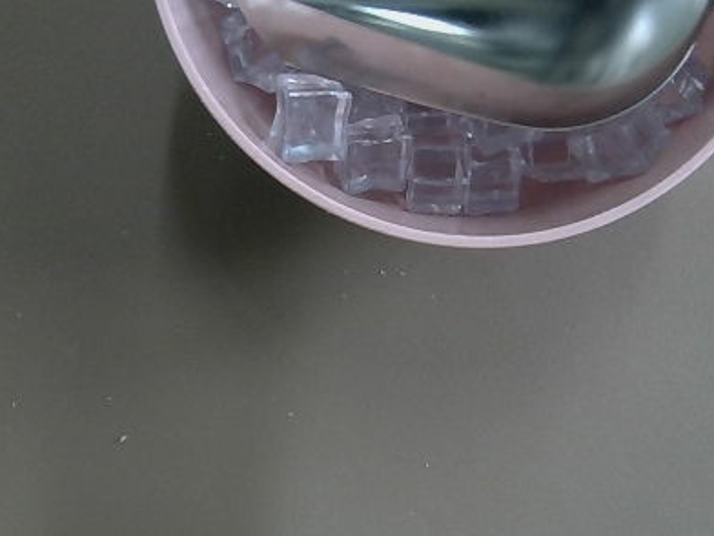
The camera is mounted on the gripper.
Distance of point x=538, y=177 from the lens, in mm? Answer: 296 mm
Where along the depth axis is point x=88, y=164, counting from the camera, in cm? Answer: 35.1 cm
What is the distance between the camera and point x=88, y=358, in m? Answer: 0.346 m
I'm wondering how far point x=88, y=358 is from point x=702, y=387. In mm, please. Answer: 254 mm
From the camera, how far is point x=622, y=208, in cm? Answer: 25.2 cm
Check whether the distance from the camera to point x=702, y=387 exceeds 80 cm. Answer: no
